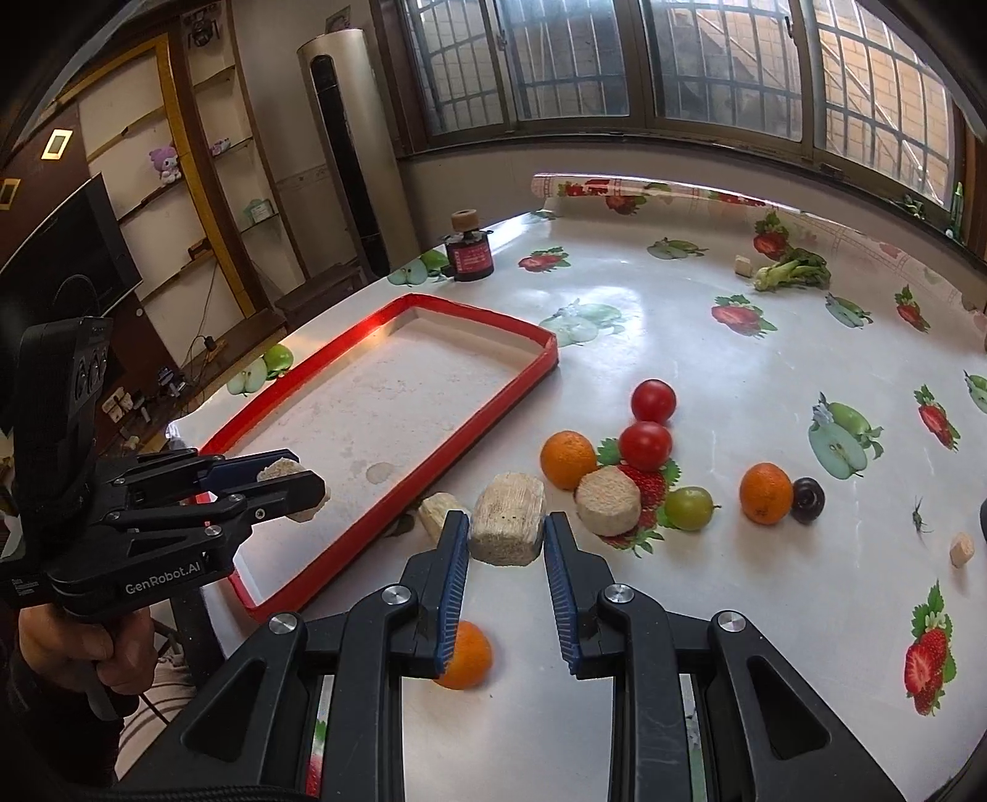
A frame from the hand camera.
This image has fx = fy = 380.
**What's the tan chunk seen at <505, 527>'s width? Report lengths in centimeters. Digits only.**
2.2

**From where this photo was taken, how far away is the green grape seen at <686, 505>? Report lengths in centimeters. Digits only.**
18.9

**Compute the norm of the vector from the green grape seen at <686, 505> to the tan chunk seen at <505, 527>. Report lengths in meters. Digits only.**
0.127

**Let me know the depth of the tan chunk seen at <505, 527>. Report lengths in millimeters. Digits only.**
112

